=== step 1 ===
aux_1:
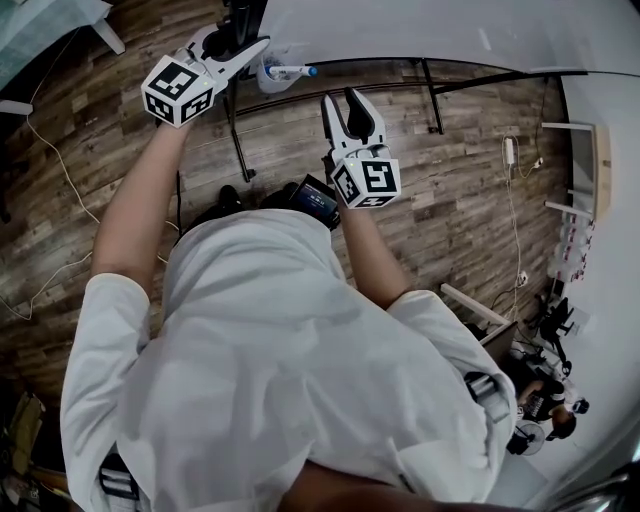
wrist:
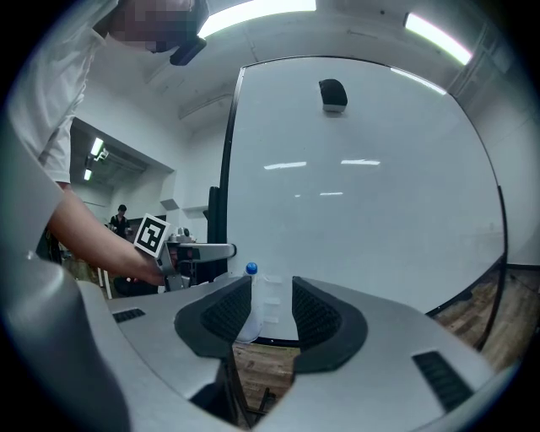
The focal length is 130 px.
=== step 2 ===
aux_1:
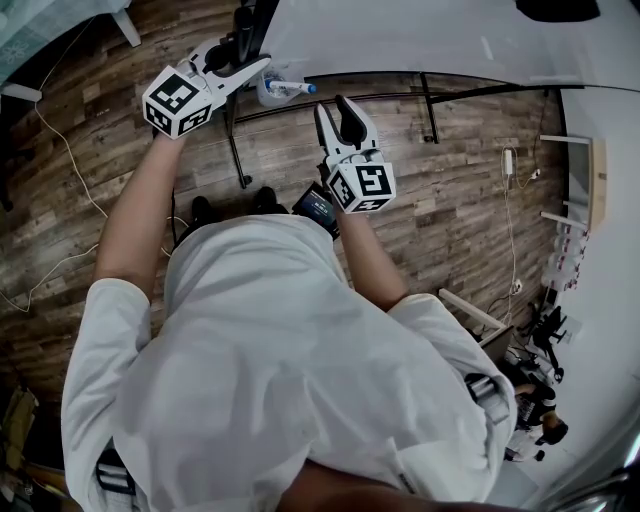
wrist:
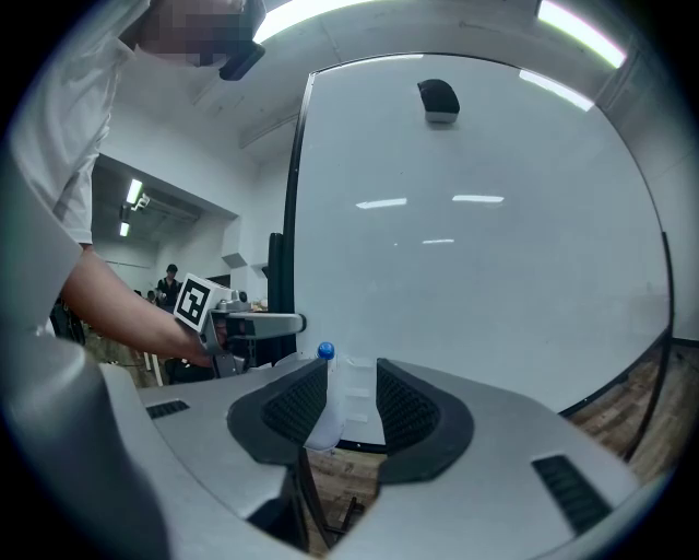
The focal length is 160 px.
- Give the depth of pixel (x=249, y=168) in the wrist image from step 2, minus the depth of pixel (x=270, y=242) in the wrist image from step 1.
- 1.770 metres
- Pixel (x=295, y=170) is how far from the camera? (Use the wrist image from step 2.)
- about 0.243 metres
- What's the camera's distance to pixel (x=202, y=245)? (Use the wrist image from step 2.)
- about 2.557 metres
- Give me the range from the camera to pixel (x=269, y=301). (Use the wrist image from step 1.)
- about 0.209 metres
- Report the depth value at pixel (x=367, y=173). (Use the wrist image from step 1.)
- about 0.202 metres
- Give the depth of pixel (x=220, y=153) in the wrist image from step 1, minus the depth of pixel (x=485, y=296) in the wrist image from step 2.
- 1.716 metres
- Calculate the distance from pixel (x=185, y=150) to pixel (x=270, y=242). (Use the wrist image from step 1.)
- about 2.784 metres
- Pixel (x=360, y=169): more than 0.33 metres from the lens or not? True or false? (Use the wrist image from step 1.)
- false
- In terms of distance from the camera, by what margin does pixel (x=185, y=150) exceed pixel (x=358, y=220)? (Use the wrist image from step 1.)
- about 1.846 metres
